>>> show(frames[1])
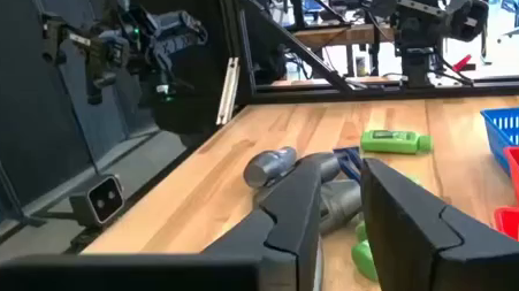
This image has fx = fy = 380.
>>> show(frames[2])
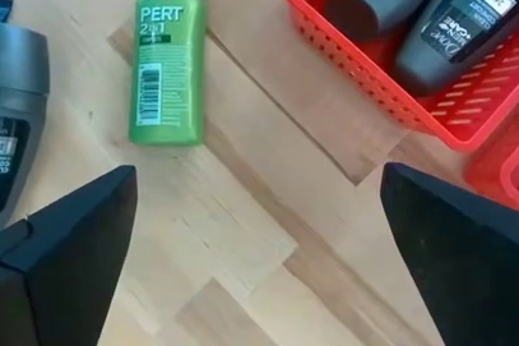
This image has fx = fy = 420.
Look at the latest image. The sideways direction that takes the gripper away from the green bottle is right.
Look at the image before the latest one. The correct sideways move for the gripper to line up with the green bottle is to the right.
